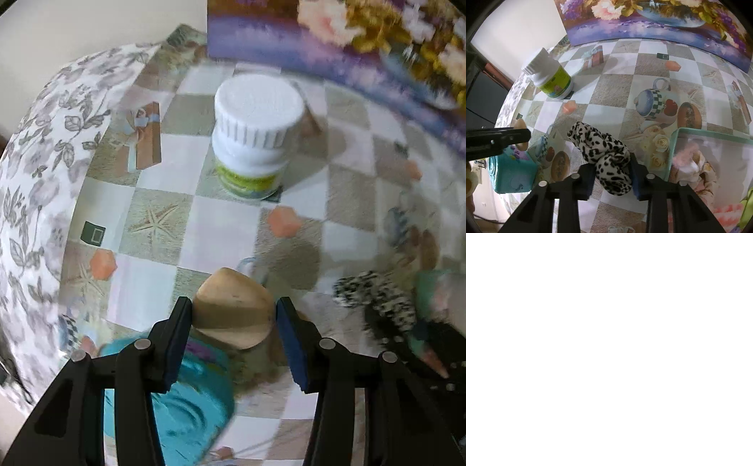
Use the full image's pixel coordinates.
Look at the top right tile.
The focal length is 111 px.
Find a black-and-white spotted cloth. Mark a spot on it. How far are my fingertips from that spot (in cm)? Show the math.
Where the fingertips would meet: pixel (612, 156), depth ≈ 12.9 cm
Black-and-white spotted cloth: pixel (604, 154), depth ≈ 9.4 cm
Ahead = object depth - fingertip depth = 9.4 - 12.9 = -3.5 cm
Right of the fingertips ≈ -0.7 cm
Down from the fingertips ≈ -1.2 cm
Distance = √(ahead² + right² + down²) = √((-3.5)² + (-0.7)² + (-1.2)²) = 3.8 cm
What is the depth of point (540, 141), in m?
0.180
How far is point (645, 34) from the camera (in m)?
0.194
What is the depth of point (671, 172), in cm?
8.7
